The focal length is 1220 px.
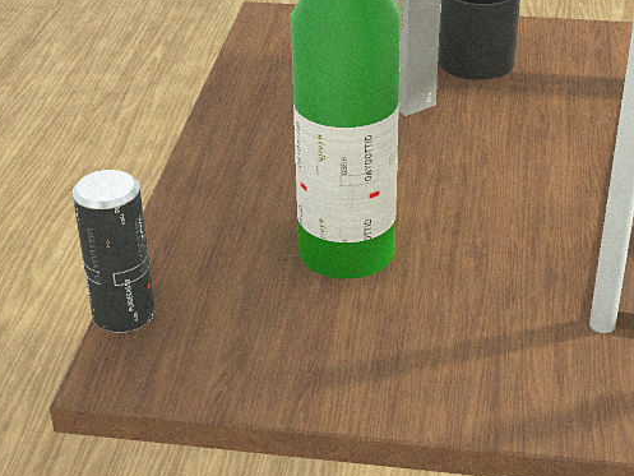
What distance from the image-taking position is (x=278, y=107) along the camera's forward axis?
1.328 m

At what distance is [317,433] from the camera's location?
93.0 centimetres

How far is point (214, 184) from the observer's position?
1208mm

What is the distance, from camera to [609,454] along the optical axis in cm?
90.5

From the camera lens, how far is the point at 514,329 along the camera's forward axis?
3.353ft

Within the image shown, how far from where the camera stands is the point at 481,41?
52.82 inches

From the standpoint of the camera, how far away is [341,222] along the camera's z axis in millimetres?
1046

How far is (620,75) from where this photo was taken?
4.499ft

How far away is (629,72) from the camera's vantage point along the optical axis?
0.880 metres

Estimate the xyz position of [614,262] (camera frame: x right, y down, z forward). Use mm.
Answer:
(236, 19, 973)

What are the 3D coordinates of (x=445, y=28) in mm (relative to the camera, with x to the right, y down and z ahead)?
(143, -232, 1359)

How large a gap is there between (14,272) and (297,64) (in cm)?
139.8

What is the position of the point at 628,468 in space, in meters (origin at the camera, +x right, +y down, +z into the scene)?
(0.229, 0.170, 0.899)
